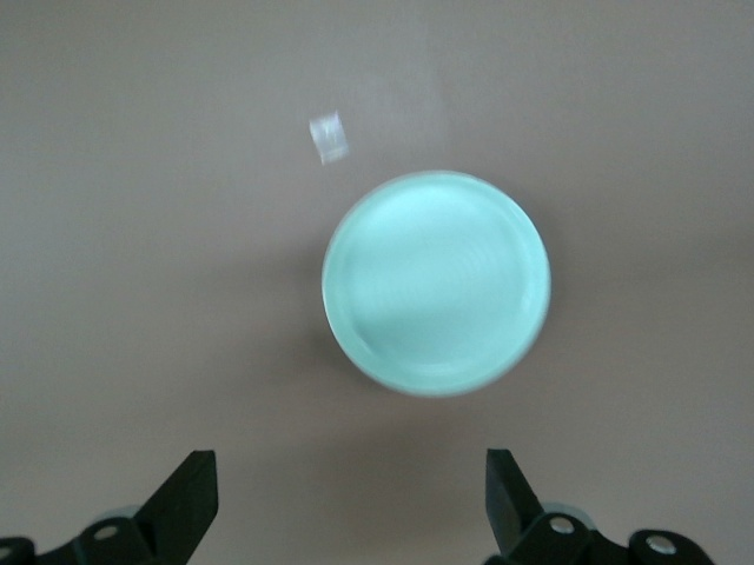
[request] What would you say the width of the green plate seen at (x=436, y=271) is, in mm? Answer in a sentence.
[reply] The breadth of the green plate seen at (x=436, y=271) is about 183 mm.
